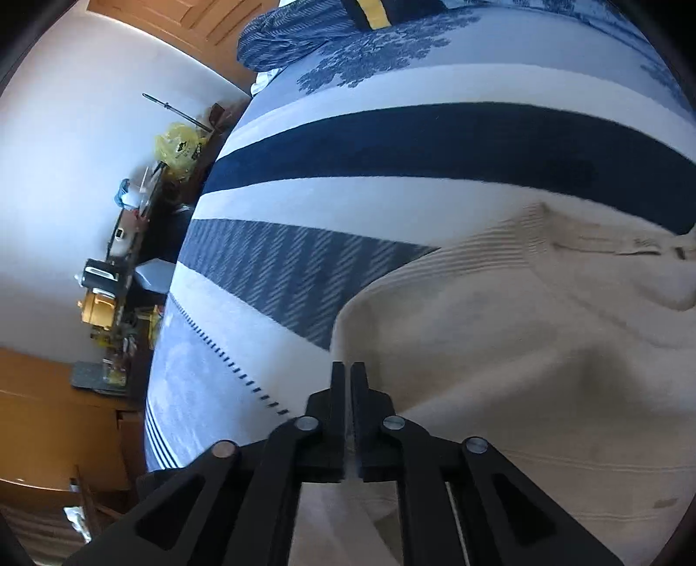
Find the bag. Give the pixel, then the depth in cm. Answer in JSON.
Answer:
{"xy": [178, 147], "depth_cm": 93.7}

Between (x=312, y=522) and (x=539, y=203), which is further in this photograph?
(x=312, y=522)

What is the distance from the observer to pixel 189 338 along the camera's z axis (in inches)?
14.15

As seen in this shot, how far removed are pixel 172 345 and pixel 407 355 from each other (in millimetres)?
422

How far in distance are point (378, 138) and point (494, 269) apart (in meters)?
0.180

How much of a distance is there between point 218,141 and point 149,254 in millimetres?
687

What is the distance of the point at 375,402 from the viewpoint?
0.094 m

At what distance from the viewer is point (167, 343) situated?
1.377 ft

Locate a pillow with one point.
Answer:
[304,39]

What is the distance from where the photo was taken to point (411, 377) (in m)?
0.159

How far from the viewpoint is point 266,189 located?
0.327 metres

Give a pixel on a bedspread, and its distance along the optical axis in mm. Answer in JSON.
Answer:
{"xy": [391, 144], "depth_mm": 222}

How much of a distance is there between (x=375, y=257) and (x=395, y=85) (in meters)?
0.231

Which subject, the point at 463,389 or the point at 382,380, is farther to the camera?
the point at 382,380

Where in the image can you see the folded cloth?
(330, 26)

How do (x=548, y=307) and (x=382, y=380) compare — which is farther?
(x=382, y=380)

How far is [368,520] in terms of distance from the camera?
14.1cm

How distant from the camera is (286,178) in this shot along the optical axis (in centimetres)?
30.6

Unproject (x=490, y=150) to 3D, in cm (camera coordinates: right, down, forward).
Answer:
(11.7, -11.8, 16.4)

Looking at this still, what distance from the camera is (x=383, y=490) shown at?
0.145 meters

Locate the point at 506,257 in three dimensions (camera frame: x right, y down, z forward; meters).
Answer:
(0.101, -0.026, 0.142)

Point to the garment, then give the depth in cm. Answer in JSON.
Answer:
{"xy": [522, 348], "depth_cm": 12.4}
